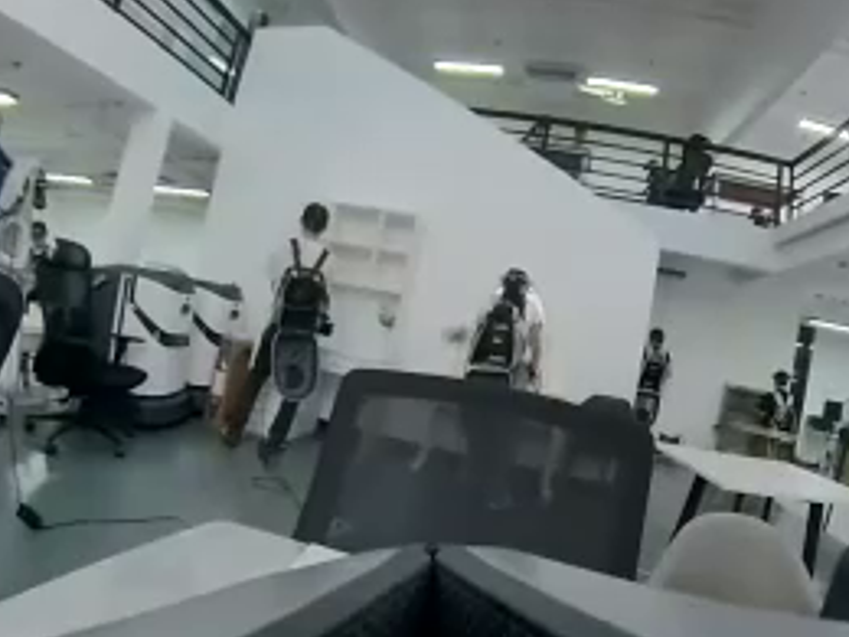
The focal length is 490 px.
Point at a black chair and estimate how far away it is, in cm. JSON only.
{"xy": [475, 468], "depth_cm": 65.7}
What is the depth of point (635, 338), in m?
3.51
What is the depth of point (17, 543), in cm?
135.2
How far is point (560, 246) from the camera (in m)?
3.63
